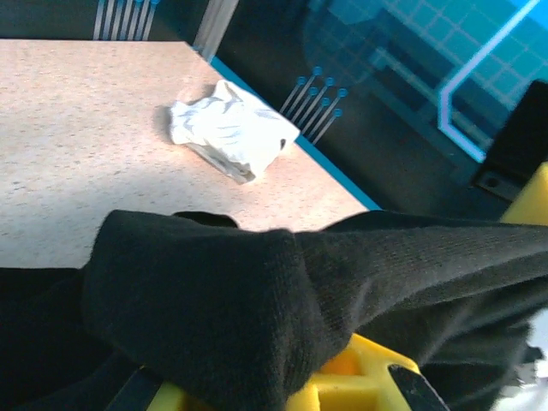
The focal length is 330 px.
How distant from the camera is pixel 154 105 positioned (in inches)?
22.12

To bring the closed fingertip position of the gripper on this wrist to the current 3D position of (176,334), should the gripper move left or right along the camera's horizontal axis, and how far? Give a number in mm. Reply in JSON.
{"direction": "left", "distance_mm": 19}

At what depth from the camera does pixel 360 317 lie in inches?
2.45

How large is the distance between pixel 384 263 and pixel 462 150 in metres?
0.66

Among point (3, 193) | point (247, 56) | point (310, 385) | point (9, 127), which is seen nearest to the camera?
point (310, 385)

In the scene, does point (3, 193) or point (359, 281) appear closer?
point (359, 281)

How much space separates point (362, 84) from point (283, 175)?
0.25 meters

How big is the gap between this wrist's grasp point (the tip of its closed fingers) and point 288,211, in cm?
47.1

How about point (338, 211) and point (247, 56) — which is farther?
point (247, 56)

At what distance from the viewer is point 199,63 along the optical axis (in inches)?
29.23

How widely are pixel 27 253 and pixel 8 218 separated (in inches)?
1.76

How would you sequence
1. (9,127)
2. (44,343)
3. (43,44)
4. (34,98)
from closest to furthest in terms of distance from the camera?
(44,343) < (9,127) < (34,98) < (43,44)

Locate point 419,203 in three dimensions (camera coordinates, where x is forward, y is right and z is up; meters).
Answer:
(0.702, 0.307, 0.003)

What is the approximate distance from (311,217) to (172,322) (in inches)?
20.70

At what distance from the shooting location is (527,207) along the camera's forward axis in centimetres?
11.8

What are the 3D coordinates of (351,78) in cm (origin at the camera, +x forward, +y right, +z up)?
(68.2, 15.9, 26.0)

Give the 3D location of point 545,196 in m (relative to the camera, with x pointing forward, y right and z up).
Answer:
(0.112, 0.093, 0.003)

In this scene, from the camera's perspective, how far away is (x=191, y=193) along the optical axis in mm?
476

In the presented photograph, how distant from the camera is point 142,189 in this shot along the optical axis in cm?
43.6

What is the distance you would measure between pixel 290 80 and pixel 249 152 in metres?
0.31

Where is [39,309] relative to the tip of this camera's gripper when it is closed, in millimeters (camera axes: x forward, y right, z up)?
(169, -188, -49)

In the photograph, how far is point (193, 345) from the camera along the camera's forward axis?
0.193ft

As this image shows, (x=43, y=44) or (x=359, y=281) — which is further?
(x=43, y=44)

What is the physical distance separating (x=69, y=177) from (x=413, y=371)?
1.411 ft

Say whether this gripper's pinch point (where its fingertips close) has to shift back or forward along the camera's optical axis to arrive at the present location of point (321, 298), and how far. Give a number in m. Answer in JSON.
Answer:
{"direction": "back", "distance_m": 0.035}

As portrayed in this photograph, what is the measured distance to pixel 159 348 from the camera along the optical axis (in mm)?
63

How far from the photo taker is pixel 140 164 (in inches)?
18.16
